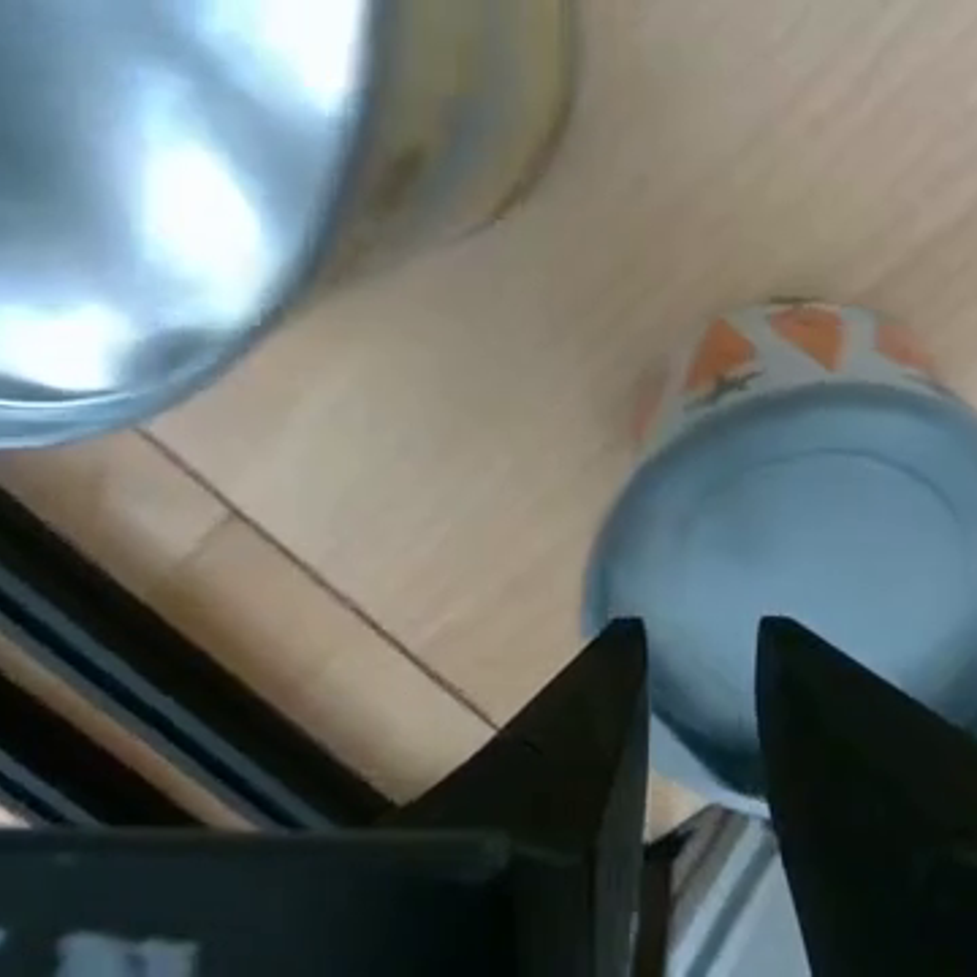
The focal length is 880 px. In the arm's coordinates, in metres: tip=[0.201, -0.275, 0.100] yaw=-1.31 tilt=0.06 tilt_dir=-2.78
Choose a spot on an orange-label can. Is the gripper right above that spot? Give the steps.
Orange-label can: at (839, 582)
Going straight down, the gripper lands at: (688, 595)
Error right in the picture ≈ 0.020 m
Error up in the picture ≈ 0.003 m
Picture right, in the arm's axes = (cos(yaw), sin(yaw)) = (cos(-1.31), sin(-1.31)) = (0.258, -0.966)
Picture up, in the arm's axes = (-sin(yaw), cos(yaw)) = (0.966, 0.258)
Move = error right × picture right + error up × picture up = 0.020 × (0.258, -0.966) + 0.003 × (0.966, 0.258) = (0.008, -0.019) m
New position = tip + move = (0.201, -0.275) + (0.008, -0.019) = (0.209, -0.294) m
Length of the move = √(0.008² + (-0.019)²) = 0.021 m
Lined up (within 0.02 m)? 0.021 ≥ 0.02, so no
